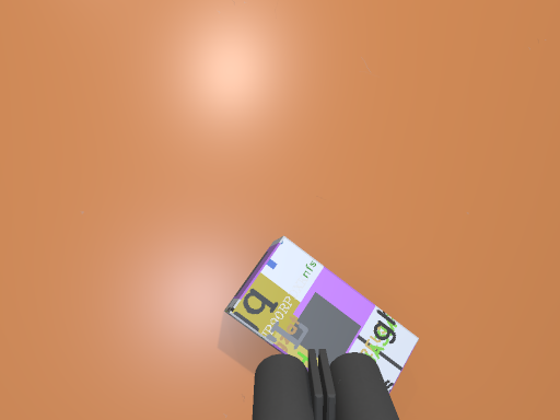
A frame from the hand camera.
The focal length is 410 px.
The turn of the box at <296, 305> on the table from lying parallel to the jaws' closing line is 37 degrees.
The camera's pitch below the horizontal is 72 degrees.
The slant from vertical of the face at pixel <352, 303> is 90 degrees.
